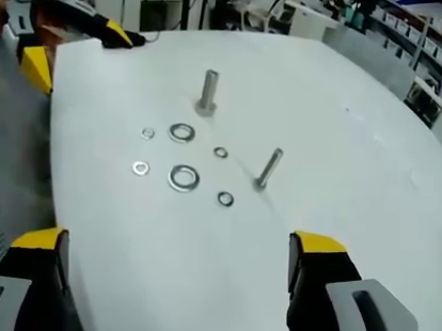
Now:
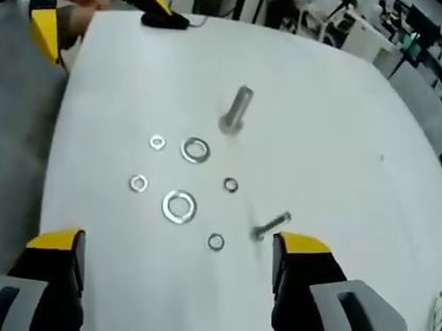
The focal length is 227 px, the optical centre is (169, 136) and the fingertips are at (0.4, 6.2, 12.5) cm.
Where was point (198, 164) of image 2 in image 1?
[187, 143]
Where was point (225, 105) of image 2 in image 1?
[196, 93]
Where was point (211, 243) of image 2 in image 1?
[222, 200]
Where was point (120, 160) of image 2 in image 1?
[118, 154]
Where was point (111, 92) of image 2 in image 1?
[93, 104]
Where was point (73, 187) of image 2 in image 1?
[81, 183]
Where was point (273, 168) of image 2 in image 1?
[253, 132]
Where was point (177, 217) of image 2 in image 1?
[183, 187]
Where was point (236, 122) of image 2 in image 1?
[210, 104]
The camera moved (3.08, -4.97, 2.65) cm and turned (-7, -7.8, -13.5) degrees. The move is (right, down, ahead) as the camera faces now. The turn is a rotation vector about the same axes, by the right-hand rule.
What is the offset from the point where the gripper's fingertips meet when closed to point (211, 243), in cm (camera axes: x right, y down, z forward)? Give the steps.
In image 1: (222, 200)
Lens distortion: too large to triangulate
Depth by eye ≈ 20.2 cm
Right of the camera ≈ 4.2 cm
Down from the camera ≈ 10.5 cm
From the fingertips = (right, down, depth) − fingertips = (4.2, 10.5, 20.2) − (0.4, 6.2, 12.5) = (3.8, 4.3, 7.7) cm
Between the fingers? no
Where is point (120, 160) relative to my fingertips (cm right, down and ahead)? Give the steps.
In image 1: (118, 154)
Lens distortion: small
Corrected for the turn = (118, 154) rotated by (7, 7.8, 13.5) degrees = (150, 118)
Disparity in y = 118 − 160 = -42 px
Pixels from centre = 118 − 136 = -18 px
Depth = (focal length × move down − pixels from centre × move ahead) / disparity = (227 × (-4.97) − (-18) × 2.65) / (-42) = (-1128.19 − (-47.7)) / (-42) = -1080.49 / (-42) = 25.7 cm
Right of the camera ≈ -5.7 cm
Down from the camera ≈ 2.8 cm
From the fingertips = (right, down, depth) − fingertips = (-5.7, 2.8, 25.7) − (0.4, 6.2, 12.5) = (-6.1, -3.4, 13.2) cm
Between the fingers? no
